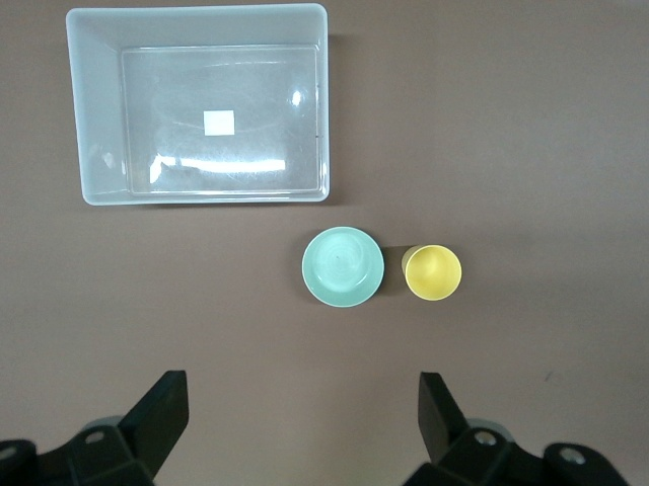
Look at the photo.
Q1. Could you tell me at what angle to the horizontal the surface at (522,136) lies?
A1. 0°

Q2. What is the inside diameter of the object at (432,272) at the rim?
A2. 7.0 cm

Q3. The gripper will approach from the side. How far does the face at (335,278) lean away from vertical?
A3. 87°

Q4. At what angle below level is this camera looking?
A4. 83°

